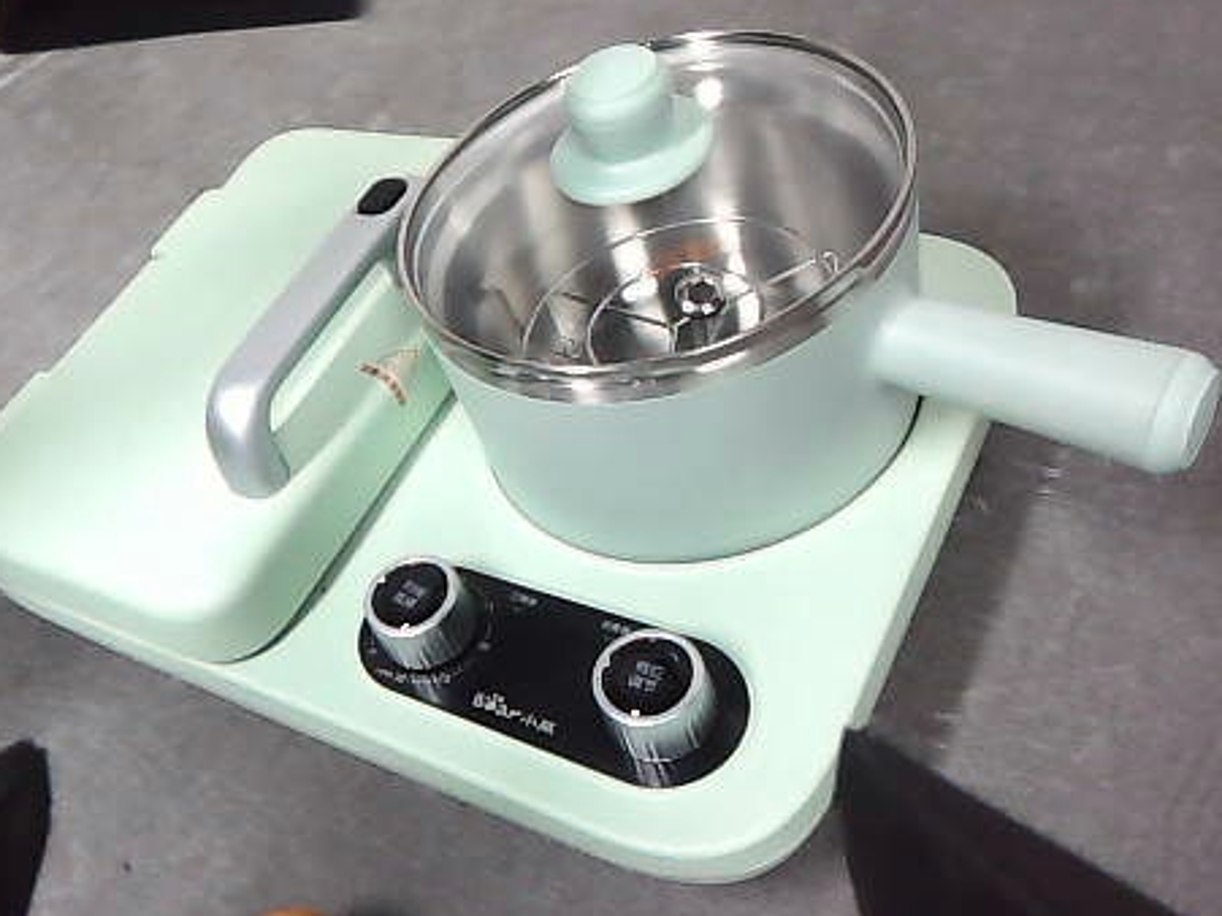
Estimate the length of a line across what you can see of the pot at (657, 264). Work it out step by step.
Real size: about 15.2 cm
Opposite edges: (752, 34), (842, 506)
Size in pixels = sqrt((842 - 752)^2 + (506 - 34)^2) = 481 px
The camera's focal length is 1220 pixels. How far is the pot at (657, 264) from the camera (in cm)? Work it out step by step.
Distance = focal length * real size / size in pixels = 1220 * 15.2 / 481 = 38.6 cm
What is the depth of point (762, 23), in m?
0.670
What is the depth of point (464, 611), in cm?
39.2
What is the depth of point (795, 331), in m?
0.325
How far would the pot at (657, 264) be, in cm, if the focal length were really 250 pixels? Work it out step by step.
Distance = focal length * real size / size in pixels = 250 * 15.2 / 481 = 7.9 cm
